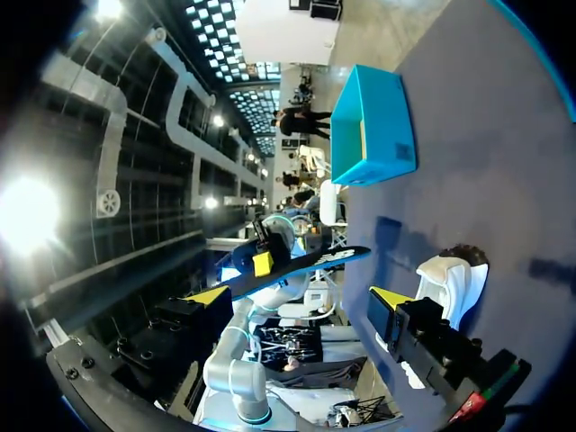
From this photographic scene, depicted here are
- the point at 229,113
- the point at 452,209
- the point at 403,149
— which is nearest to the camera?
the point at 452,209

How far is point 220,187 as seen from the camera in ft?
23.20

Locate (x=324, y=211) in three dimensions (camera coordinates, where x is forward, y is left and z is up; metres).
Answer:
(1.785, -0.224, 0.090)

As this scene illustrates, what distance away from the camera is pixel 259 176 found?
25.220 ft

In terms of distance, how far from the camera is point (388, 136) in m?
0.38

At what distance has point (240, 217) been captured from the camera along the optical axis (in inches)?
288.65

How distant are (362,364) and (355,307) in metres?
2.24

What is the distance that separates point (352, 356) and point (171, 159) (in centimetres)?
626.4

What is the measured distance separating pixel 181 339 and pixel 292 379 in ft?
10.83

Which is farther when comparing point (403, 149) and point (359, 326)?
point (359, 326)

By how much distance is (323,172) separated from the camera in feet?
9.52

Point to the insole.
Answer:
[297, 263]

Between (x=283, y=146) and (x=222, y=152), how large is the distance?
2481 millimetres

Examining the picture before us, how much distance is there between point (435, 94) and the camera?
0.861 ft

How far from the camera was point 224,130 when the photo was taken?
6770mm

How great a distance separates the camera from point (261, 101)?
6401 mm

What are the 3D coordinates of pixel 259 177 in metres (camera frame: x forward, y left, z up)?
(7.686, 1.725, 1.835)

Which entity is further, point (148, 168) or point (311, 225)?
point (148, 168)
